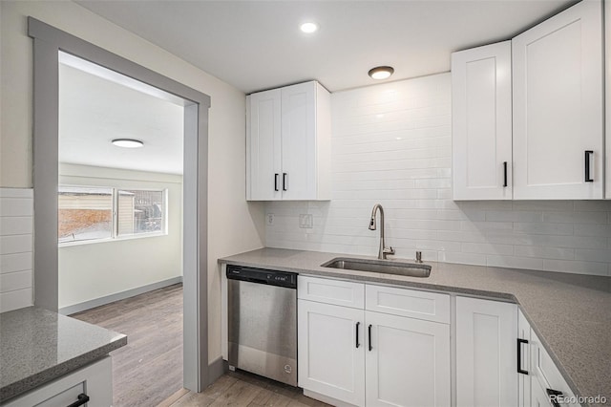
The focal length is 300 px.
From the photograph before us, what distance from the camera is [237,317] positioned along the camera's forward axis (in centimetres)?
239

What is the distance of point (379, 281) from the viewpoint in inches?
73.1

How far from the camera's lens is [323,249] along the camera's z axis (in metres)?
2.79

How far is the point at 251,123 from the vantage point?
273 cm

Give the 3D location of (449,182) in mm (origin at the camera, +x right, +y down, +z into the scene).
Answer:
(1099, -157, 2305)

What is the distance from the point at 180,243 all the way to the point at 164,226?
1.53ft

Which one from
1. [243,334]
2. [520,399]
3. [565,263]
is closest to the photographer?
[520,399]

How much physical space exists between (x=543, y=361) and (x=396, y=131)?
1782 mm

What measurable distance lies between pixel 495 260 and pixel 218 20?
2.37 m

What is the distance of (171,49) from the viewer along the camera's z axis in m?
1.96

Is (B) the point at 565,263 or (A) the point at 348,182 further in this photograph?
(A) the point at 348,182

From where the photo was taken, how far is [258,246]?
9.67 feet

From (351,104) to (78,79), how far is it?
2.02 m

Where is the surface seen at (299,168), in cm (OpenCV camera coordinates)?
(-5, -29, 252)

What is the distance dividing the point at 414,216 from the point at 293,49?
1534 mm

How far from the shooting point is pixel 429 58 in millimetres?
2086

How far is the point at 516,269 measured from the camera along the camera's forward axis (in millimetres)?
2061

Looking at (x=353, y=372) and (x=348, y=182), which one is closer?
(x=353, y=372)

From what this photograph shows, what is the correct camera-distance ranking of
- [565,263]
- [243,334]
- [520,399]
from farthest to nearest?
1. [243,334]
2. [565,263]
3. [520,399]

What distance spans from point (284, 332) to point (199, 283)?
2.38ft

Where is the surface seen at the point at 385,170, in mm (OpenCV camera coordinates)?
(668, -276, 2523)

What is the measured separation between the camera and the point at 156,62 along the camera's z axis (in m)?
1.92

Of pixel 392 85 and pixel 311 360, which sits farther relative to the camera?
pixel 392 85
